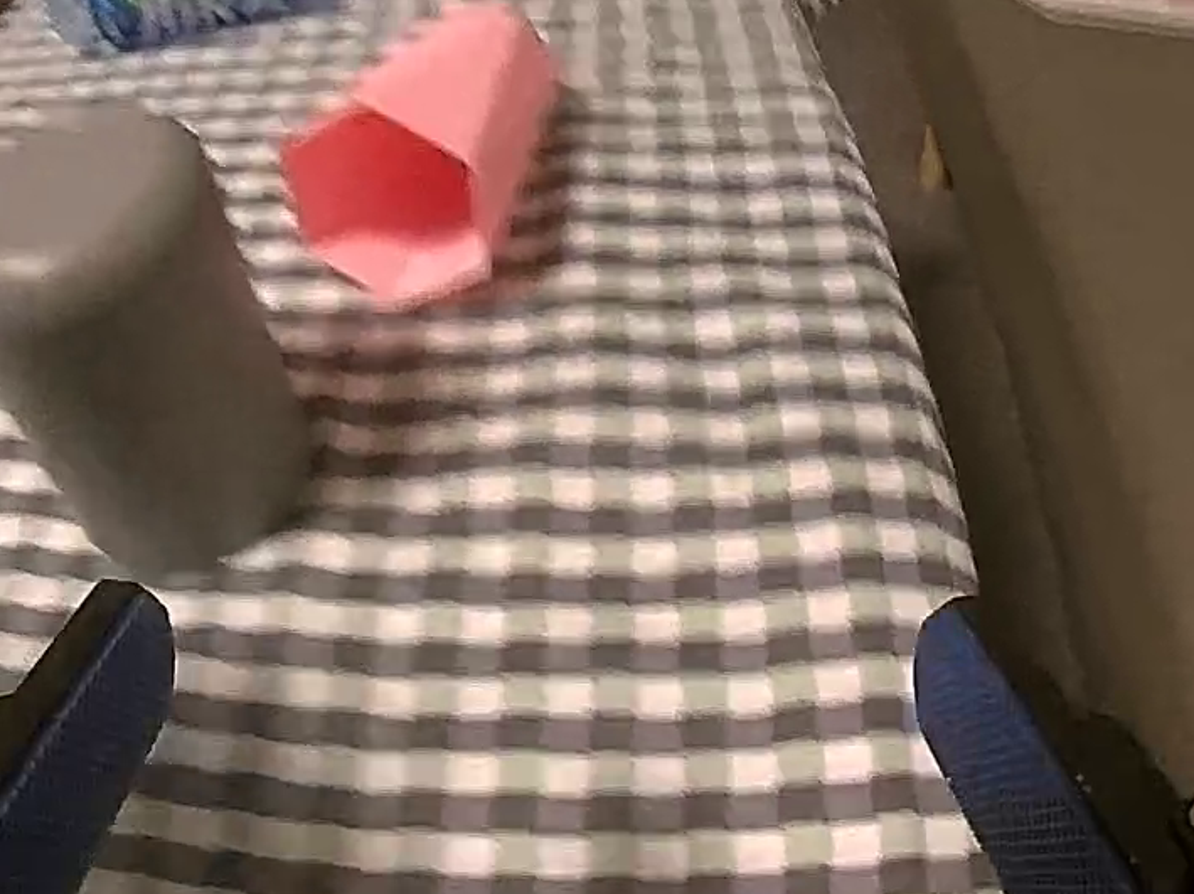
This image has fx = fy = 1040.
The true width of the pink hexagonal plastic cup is 60 millimetres.
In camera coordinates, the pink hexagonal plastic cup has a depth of 318 millimetres.
